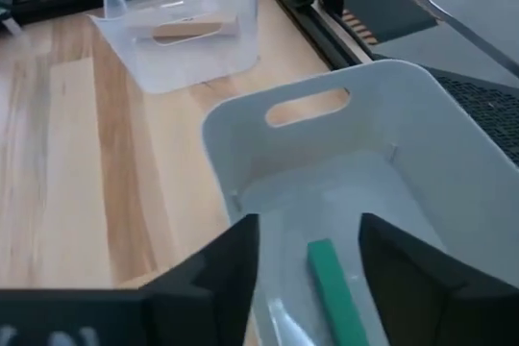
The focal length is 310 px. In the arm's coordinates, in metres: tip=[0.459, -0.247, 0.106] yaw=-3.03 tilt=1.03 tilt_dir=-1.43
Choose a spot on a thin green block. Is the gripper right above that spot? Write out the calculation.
Thin green block: pixel (348, 333)
Spot straight below the gripper: (304, 306)
Gap right in the image ≈ 0.022 m
Gap up in the image ≈ -0.019 m
Image right, in the arm's axes = (cos(yaw), sin(yaw)) = (cos(-3.03), sin(-3.03)) = (-0.994, -0.111)
Image up, in the arm's axes = (-sin(yaw), cos(yaw)) = (0.111, -0.994)
Move = gap right · image right + gap up · image up = 0.022 · (-0.994, -0.111) + (-0.019) · (0.111, -0.994) = (-0.024, 0.016) m
New position = tip + move = (0.459, -0.247) + (-0.024, 0.016) = (0.435, -0.231) m
Length of the move = √((-0.024)² + 0.016²) = 0.029 m
Lined up (within 0.02 m)? 0.029 ≥ 0.02, so no
